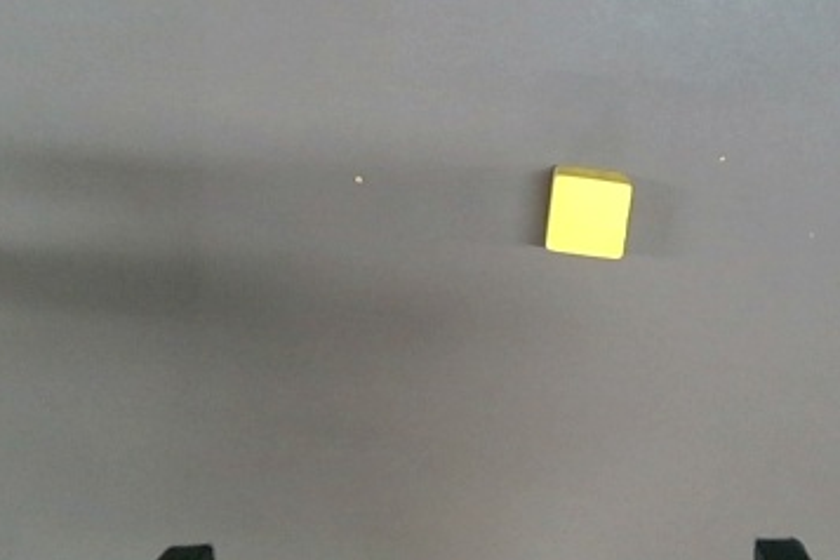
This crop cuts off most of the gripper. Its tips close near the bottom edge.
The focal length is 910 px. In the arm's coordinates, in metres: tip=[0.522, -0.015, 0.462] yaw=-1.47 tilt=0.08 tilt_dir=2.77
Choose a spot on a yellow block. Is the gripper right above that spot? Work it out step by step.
Yellow block: pixel (591, 201)
Going straight down, the gripper lands at: (548, 189)
Gap right in the picture ≈ 0.028 m
Gap up in the picture ≈ -0.001 m
Picture right, in the arm's axes = (cos(yaw), sin(yaw)) = (cos(-1.47), sin(-1.47)) = (0.101, -0.995)
Picture up, in the arm's axes = (-sin(yaw), cos(yaw)) = (0.995, 0.101)
Move = gap right × picture right + gap up × picture up = 0.028 × (0.101, -0.995) + (-0.001) × (0.995, 0.101) = (0.002, -0.028) m
Goal = tip + move = (0.522, -0.015) + (0.002, -0.028) = (0.524, -0.043) m
Distance to move = √(0.002² + (-0.028)²) = 0.028 m
Lined up (within 0.02 m)? 0.028 ≥ 0.02, so no
